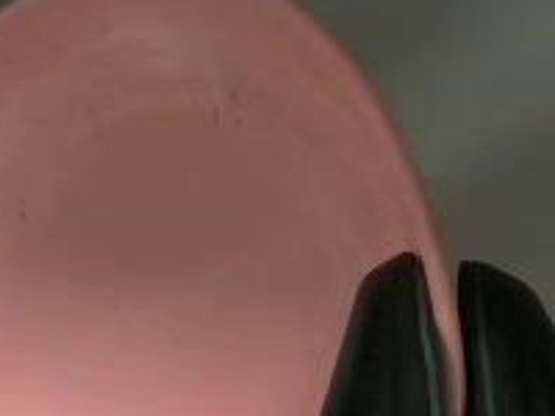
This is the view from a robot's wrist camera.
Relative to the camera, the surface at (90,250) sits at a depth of 7 inches.
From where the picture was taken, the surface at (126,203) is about 6 inches away.
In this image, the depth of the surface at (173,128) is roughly 6 inches.
